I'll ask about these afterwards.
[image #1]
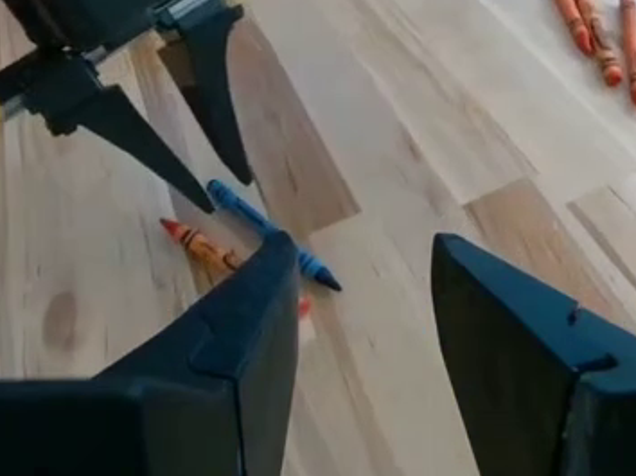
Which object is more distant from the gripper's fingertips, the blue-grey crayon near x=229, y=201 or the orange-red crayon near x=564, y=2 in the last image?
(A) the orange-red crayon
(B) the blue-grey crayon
A
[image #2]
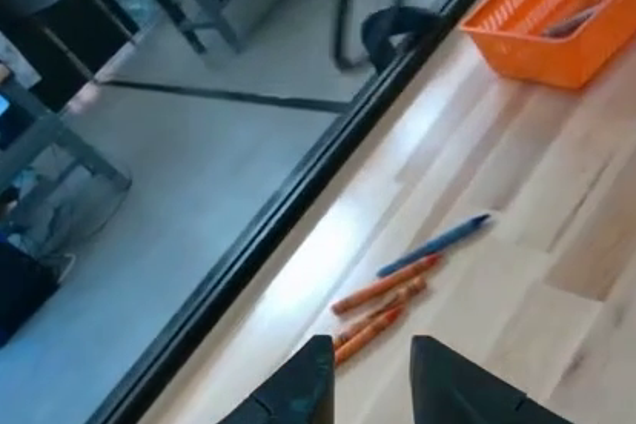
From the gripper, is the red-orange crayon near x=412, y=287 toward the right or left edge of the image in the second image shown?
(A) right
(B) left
A
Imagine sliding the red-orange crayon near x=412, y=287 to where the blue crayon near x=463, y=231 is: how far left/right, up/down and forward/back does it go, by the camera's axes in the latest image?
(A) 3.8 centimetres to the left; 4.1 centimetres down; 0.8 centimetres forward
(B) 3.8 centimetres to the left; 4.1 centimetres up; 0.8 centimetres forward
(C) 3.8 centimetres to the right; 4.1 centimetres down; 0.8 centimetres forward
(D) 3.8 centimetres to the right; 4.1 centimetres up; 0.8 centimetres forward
D
